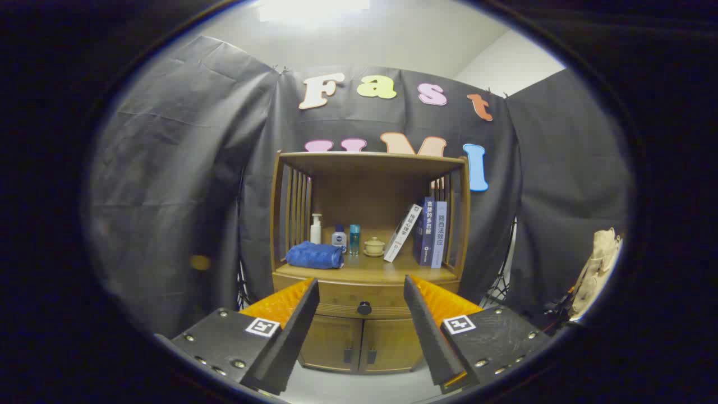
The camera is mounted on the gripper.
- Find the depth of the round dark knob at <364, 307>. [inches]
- approximately 16.2in
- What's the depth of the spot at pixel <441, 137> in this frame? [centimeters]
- approximately 88.1cm
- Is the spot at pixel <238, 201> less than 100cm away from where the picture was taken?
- yes
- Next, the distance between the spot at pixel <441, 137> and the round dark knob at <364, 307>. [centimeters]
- approximately 98.1cm
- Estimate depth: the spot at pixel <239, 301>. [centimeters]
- approximately 71.5cm
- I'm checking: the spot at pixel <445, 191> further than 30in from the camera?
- no
